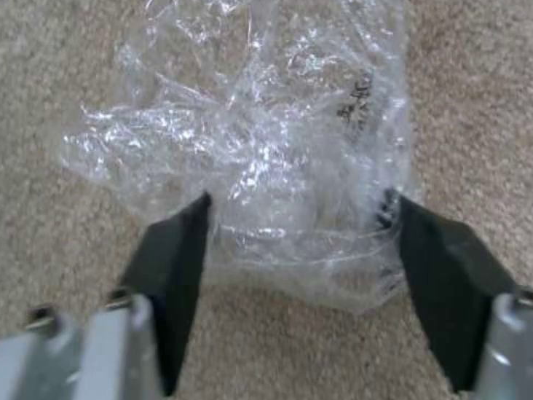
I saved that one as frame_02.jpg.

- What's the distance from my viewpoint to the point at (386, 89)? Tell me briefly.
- 14.5 centimeters or so.
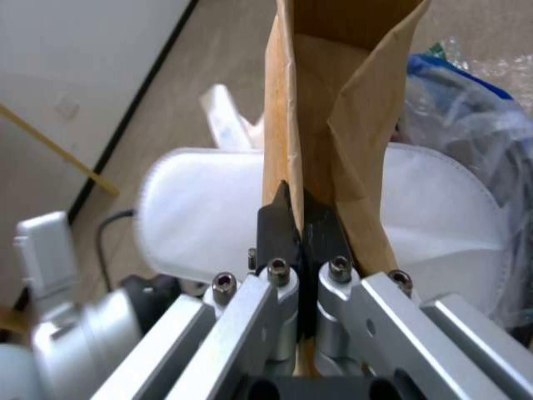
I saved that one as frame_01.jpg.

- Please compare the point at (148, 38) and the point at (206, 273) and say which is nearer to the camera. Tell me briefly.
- The point at (206, 273) sits closer.
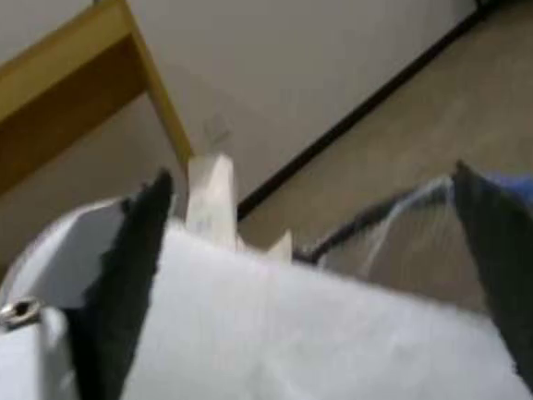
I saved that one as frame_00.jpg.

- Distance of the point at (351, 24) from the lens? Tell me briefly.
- I'd estimate 208.4 centimeters.
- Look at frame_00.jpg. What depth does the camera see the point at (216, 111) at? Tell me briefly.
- Around 192.8 centimeters.
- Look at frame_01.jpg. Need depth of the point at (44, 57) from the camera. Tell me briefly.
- About 155.0 centimeters from the camera.
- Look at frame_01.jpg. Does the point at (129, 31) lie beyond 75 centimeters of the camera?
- yep
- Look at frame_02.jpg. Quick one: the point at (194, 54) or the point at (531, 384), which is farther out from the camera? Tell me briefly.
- Farther: the point at (194, 54)
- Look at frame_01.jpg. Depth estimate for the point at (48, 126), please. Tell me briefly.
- It's 161.2 centimeters away.
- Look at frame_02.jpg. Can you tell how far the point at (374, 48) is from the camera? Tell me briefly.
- The point at (374, 48) sits about 14.7 centimeters away.
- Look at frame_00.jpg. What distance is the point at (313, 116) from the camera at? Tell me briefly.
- It's roughly 206.8 centimeters from the lens.
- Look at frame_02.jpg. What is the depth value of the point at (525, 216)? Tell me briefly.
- Around 16.1 centimeters.
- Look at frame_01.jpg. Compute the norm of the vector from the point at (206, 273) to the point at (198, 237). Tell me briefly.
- They're about 2.2 centimeters apart.
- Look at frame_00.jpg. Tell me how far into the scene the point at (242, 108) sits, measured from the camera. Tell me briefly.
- 196.4 centimeters or so.
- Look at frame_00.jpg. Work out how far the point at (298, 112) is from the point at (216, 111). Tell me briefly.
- Approximately 37.9 centimeters.
